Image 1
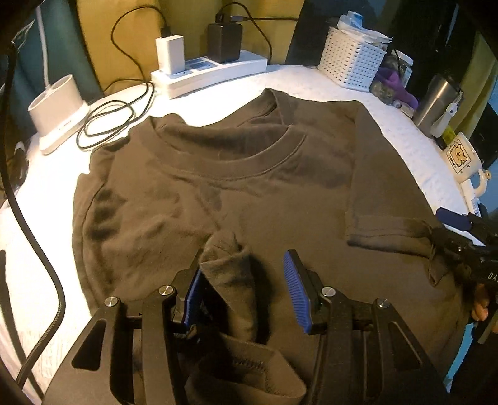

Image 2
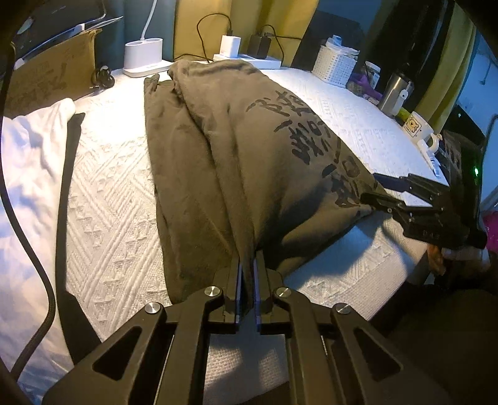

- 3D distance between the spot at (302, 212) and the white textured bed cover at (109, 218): 15.8 cm
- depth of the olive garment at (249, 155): 15.3 cm
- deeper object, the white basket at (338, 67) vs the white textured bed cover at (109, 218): the white basket
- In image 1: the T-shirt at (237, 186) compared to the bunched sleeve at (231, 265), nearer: the bunched sleeve
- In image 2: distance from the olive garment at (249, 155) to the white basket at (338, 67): 53.0 cm
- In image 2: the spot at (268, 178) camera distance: 13.9 cm
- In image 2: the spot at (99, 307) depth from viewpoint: 8.7 cm
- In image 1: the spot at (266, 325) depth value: 10.6 cm
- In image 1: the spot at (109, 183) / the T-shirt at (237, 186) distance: 11.6 cm
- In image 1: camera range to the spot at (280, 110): 19.9 cm
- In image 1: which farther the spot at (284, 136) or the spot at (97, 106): the spot at (97, 106)
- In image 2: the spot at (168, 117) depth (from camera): 19.1 cm
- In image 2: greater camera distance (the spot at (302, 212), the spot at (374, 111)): the spot at (374, 111)
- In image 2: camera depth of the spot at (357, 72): 47.2 cm
